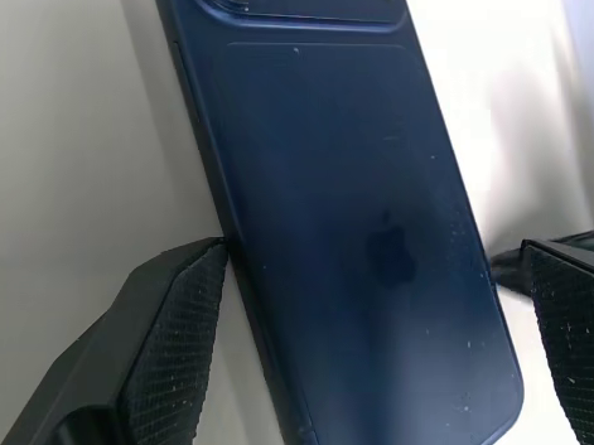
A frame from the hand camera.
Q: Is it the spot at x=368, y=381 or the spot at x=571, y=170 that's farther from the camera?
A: spot at x=571, y=170
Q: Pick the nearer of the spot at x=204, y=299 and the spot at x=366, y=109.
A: spot at x=204, y=299
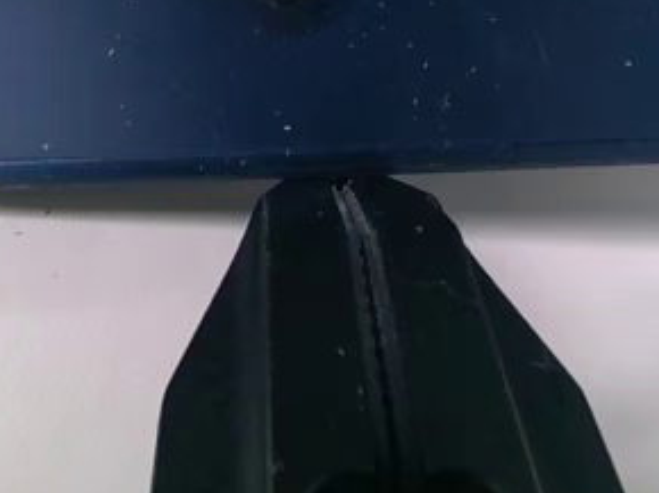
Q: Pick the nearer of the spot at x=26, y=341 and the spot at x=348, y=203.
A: spot at x=348, y=203
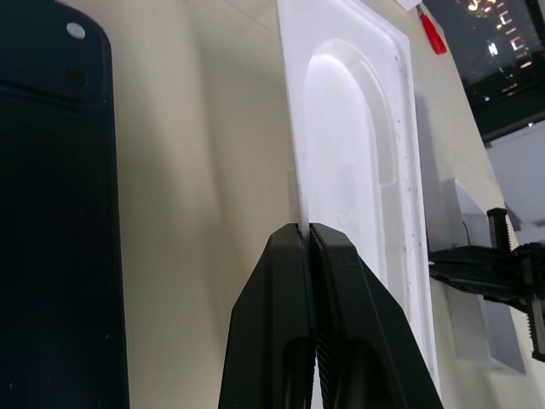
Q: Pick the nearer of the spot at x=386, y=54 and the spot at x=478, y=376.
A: spot at x=386, y=54
